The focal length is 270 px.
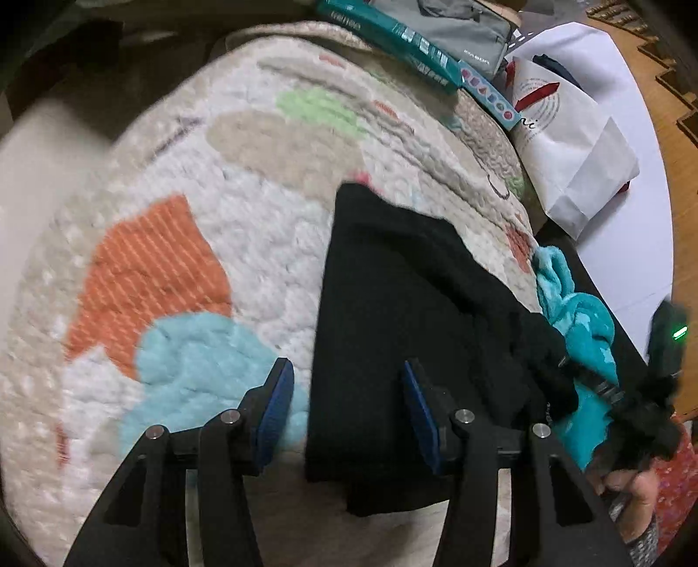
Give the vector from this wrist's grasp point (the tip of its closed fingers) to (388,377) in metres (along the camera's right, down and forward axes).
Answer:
(0.021, 0.007, 0.000)

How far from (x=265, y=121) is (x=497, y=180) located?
1.582 ft

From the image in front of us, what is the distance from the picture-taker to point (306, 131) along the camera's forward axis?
0.634 ft

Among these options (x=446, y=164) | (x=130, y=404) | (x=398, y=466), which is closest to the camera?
(x=130, y=404)

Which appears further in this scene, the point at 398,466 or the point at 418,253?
the point at 418,253

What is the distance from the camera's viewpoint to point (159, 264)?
0.349 feet

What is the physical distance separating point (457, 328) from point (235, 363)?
141mm

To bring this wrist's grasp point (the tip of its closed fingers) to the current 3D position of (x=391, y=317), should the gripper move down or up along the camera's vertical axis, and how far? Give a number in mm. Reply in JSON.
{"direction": "up", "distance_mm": 21}

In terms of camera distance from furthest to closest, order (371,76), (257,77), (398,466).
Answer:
(371,76)
(257,77)
(398,466)

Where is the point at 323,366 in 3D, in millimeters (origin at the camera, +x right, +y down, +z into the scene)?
(-12, 35, 127)

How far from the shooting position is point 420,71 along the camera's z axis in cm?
36.3

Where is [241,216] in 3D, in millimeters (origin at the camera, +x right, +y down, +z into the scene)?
(-60, -44, 138)

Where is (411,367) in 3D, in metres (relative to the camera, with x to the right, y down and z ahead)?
(0.028, 0.032, 0.113)

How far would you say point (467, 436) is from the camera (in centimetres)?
6.5

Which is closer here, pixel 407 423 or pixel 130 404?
pixel 130 404

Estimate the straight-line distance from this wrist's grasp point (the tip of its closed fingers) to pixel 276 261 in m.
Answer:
0.07

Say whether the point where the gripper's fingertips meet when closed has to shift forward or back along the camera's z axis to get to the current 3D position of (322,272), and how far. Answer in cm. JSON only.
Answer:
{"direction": "forward", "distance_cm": 2.5}

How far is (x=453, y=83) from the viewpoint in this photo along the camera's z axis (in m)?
0.36

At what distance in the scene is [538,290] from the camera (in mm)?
386

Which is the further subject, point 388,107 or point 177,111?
point 388,107

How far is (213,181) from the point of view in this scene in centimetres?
13.5

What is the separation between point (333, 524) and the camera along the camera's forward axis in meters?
0.10

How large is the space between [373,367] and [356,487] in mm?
68

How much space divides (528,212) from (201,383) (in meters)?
0.75

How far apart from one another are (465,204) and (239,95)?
0.30 m

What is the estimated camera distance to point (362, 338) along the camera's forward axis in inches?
5.39

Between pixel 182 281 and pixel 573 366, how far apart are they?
0.904 feet
